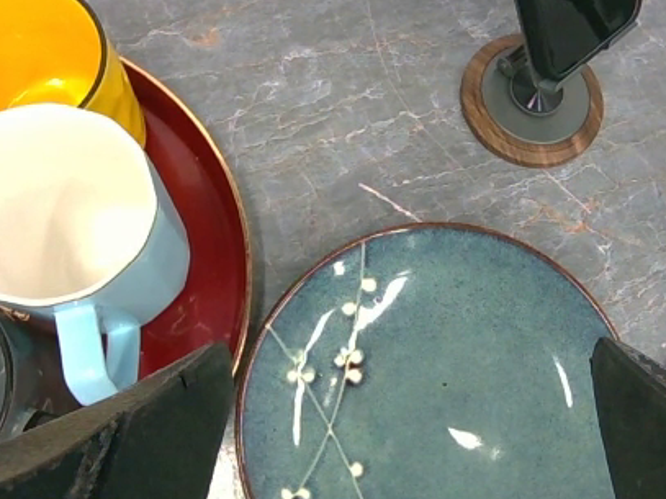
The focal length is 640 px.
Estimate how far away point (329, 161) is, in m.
0.386
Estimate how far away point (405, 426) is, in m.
0.345
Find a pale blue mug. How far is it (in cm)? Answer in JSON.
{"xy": [54, 221], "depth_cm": 24.1}
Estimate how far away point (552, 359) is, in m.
0.361
